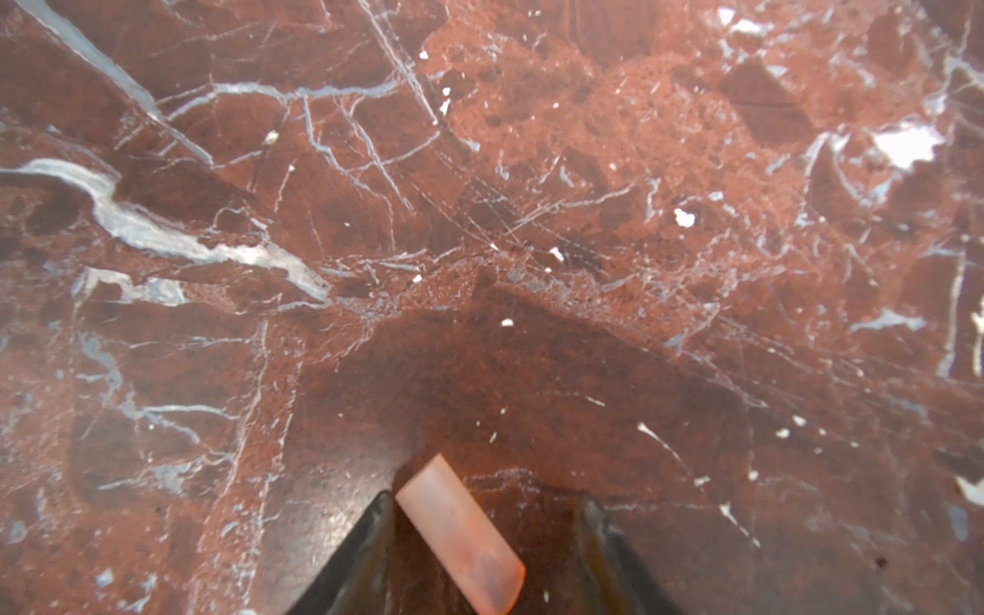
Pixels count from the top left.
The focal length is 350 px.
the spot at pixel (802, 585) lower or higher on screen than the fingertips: Lower.
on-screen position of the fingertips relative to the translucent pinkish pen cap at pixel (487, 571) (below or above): Above.
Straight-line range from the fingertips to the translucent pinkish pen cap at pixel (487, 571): 14 mm.
